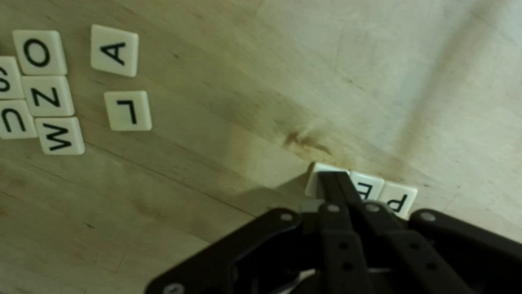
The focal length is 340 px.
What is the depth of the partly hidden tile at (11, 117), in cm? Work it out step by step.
Physical size ≈ 1.8 cm
Edge pixels: (11, 100), (13, 138)
Apparent size = √((13 − 11)² + (138 − 100)²) = 38 px
Depth = focal length × physical size / apparent size = 340 × 1.8 / 38 = 16.1 cm
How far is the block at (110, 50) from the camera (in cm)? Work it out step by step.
Physical size ≈ 2.0 cm
Edge pixels: (91, 46), (138, 56)
Apparent size = √((138 − 91)² + (56 − 46)²) = 48 px
Depth = focal length × physical size / apparent size = 340 × 2.0 / 48 = 14.2 cm
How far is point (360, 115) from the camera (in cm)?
16.0
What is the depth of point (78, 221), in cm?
18.3
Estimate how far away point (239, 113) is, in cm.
16.0
